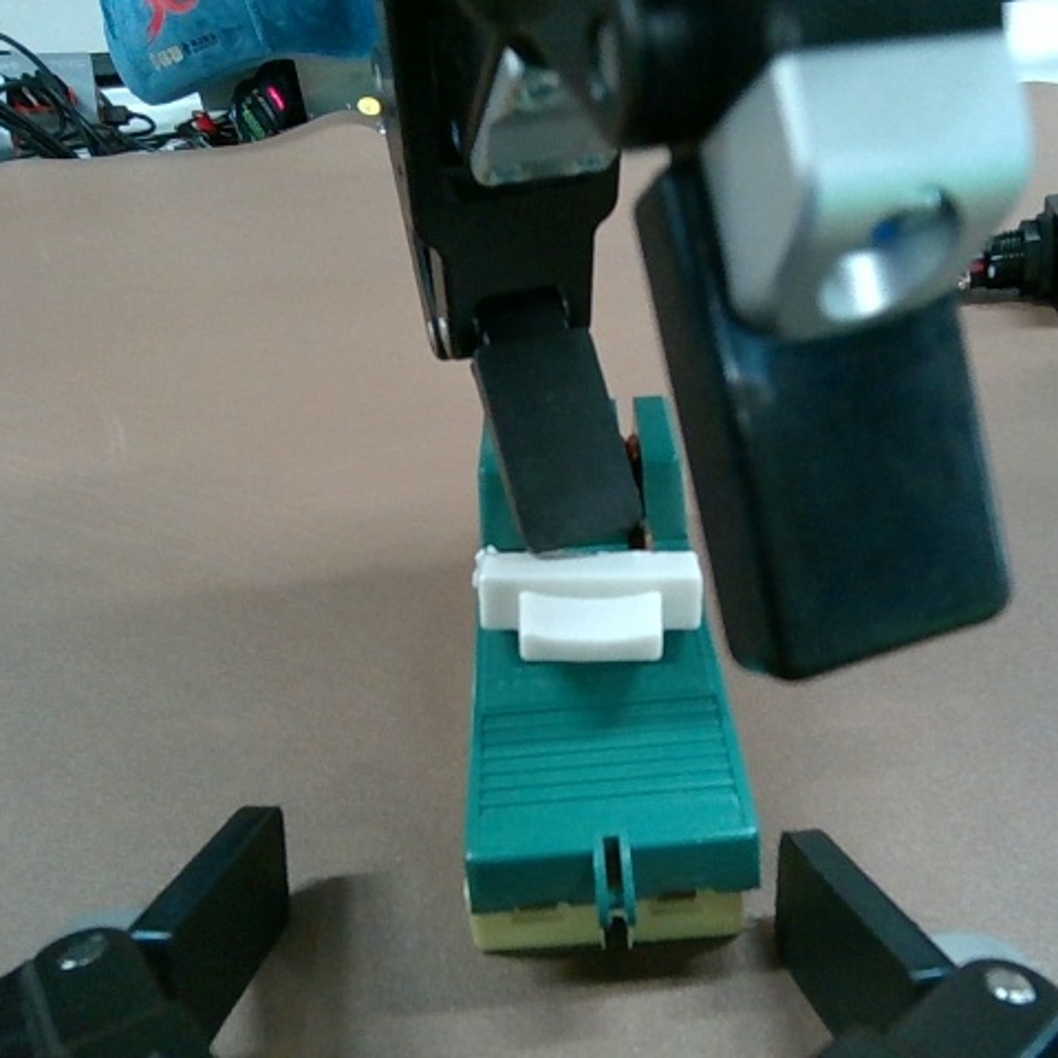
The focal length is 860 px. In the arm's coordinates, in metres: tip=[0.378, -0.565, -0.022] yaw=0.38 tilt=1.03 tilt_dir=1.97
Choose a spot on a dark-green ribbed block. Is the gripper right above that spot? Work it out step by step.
Dark-green ribbed block: pixel (602, 748)
Spot straight below the gripper: (541, 861)
Error right in the picture ≈ 0.014 m
Error up in the picture ≈ -0.007 m, after correcting for the viewing angle (in raw pixels, the point is above the landing spot)
Picture right, in the arm's axes = (cos(yaw), sin(yaw)) = (cos(0.38), sin(0.38)) = (0.929, 0.371)
Picture up, in the arm's axes = (-sin(yaw), cos(yaw)) = (-0.371, 0.929)
Move = error right · picture right + error up · picture up = 0.014 · (0.929, 0.371) + (-0.007) · (-0.371, 0.929) = (0.016, -0.001) m
Target = tip + move = (0.378, -0.565) + (0.016, -0.001) = (0.394, -0.566) m
Distance to move = √(0.016² + (-0.001)²) = 0.016 m
Lined up (within 0.02 m)? 0.016 < 0.02, so yes
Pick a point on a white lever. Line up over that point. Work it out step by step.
White lever: pixel (589, 609)
Spot straight below the gripper: (541, 861)
Error right in the picture ≈ 0.013 m
Error up in the picture ≈ 0.013 m
Picture right, in the arm's axes = (cos(yaw), sin(yaw)) = (cos(0.38), sin(0.38)) = (0.929, 0.371)
Picture up, in the arm's axes = (-sin(yaw), cos(yaw)) = (-0.371, 0.929)
Move = error right · picture right + error up · picture up = 0.013 · (0.929, 0.371) + 0.013 · (-0.371, 0.929) = (0.007, 0.017) m
Target = tip + move = (0.378, -0.565) + (0.007, 0.017) = (0.385, -0.548) m
Distance to move = √(0.007² + 0.017²) = 0.018 m
Already lined up (within 0.02 m)? 0.018 < 0.02, so yes
